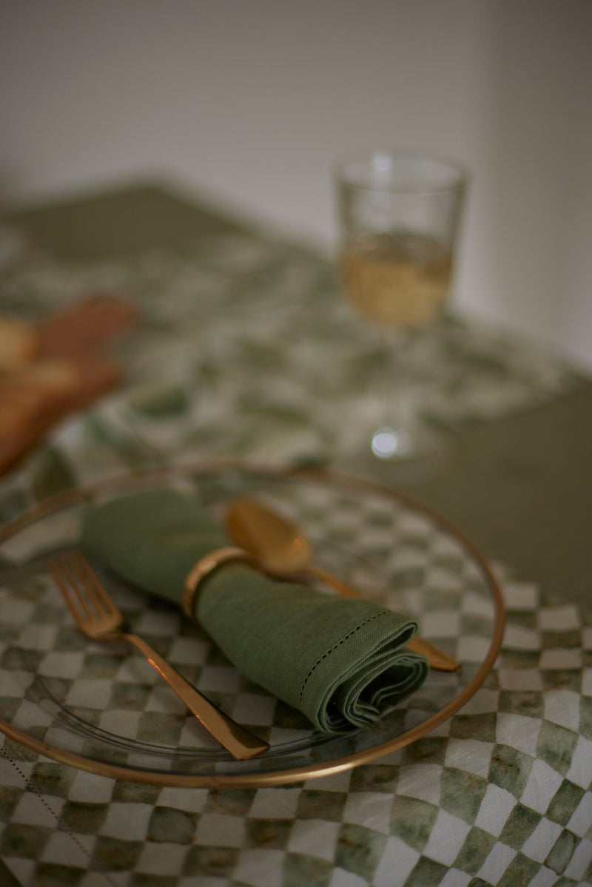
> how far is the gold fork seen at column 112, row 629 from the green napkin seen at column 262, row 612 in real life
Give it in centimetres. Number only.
7.4
